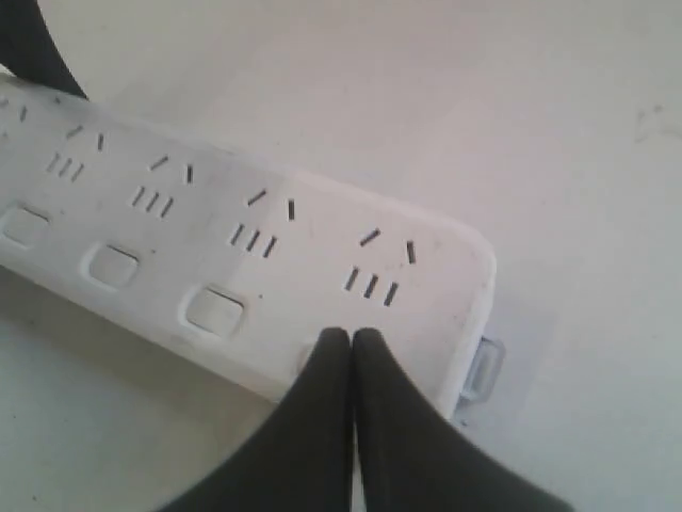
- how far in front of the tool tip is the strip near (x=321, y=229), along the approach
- 4 cm.
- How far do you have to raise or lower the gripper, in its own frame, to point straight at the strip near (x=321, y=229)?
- Up by 2 cm.
